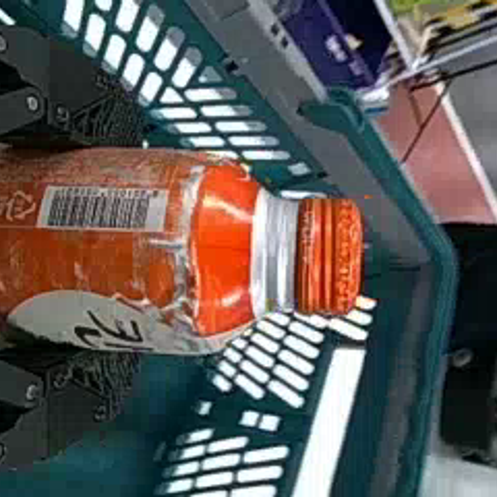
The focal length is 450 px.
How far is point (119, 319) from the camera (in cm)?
13.1
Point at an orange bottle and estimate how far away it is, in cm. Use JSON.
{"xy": [114, 249], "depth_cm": 12.5}
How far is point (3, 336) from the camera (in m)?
0.14
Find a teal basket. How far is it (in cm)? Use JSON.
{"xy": [288, 417], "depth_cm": 35.1}
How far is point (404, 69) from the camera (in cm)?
176.3
